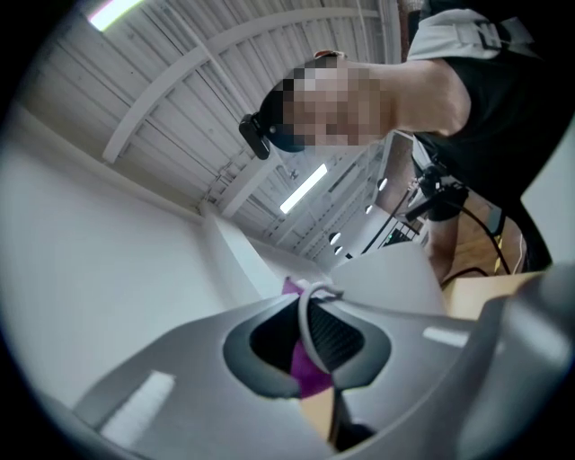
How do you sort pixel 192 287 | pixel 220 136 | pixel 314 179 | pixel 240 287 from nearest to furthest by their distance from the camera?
pixel 192 287 → pixel 240 287 → pixel 220 136 → pixel 314 179

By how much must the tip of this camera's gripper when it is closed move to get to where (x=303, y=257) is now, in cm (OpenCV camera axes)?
(30.7, 107.0, 494.2)

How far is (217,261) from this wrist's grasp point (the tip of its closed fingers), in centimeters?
145.0

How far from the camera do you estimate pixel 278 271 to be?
2.496 metres

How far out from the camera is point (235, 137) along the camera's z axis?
153.6cm

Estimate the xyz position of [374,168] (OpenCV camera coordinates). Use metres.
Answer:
(2.981, -2.243, 4.446)

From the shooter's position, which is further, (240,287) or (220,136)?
(220,136)

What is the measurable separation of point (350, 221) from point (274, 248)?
3411 millimetres

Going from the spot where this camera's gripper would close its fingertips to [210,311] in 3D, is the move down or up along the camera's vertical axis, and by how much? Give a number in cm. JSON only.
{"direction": "down", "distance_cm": 55.1}

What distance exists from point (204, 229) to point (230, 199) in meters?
0.573

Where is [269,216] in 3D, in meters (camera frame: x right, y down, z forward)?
(-0.578, -0.253, 3.100)

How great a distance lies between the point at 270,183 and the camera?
2.504m

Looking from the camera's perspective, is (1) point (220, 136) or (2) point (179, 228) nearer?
(2) point (179, 228)

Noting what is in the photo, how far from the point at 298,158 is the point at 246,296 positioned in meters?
2.528

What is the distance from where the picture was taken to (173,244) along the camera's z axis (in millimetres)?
968

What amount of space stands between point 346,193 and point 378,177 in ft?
5.961

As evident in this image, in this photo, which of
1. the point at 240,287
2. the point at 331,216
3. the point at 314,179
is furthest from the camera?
the point at 331,216

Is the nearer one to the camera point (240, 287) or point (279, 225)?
point (240, 287)

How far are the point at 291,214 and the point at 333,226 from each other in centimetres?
231.2

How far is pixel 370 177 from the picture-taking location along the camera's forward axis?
4722 mm

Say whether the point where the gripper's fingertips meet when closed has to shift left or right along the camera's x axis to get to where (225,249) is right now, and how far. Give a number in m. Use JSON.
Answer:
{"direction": "left", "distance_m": 0.711}

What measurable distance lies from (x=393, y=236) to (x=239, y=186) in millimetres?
5946

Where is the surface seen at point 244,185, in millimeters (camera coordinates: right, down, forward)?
(-706, -599, 1799)

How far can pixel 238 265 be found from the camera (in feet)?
3.858

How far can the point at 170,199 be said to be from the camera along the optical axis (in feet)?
3.892

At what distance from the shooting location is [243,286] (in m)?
1.092

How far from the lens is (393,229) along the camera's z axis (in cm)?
501.7
